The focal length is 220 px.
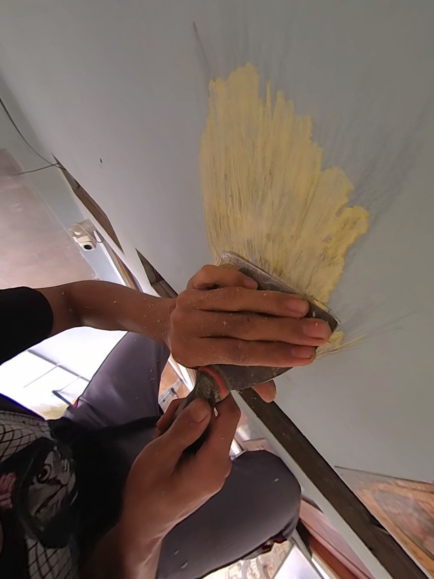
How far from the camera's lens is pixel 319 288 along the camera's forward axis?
0.125 m

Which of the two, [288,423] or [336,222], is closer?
[336,222]

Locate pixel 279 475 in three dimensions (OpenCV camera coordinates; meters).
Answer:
(0.131, 0.394, 0.461)

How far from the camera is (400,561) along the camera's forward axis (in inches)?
12.12

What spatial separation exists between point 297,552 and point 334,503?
1.908 m

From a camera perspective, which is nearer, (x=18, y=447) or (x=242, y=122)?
(x=242, y=122)

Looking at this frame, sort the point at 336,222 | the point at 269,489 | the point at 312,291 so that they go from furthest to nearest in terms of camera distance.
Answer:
1. the point at 269,489
2. the point at 312,291
3. the point at 336,222

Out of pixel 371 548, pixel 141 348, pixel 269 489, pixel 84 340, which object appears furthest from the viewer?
pixel 84 340

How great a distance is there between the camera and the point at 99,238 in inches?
40.02

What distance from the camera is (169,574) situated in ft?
1.202

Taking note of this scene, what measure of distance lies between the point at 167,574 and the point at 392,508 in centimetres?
41.0

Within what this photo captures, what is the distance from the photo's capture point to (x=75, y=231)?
36.05 inches

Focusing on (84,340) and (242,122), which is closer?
(242,122)

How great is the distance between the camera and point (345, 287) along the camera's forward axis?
4.38 inches

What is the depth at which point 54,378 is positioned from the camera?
167.2 cm

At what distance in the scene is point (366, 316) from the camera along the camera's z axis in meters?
0.110

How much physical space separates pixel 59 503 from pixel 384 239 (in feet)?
1.519

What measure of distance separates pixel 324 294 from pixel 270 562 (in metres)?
2.507

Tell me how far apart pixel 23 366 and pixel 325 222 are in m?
2.112

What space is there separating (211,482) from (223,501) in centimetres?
40.1

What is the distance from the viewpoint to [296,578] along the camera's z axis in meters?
1.449

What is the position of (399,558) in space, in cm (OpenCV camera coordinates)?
(25.8, 37.9, 30.8)

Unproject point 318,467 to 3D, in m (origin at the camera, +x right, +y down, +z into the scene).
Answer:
(0.177, 0.310, 0.379)
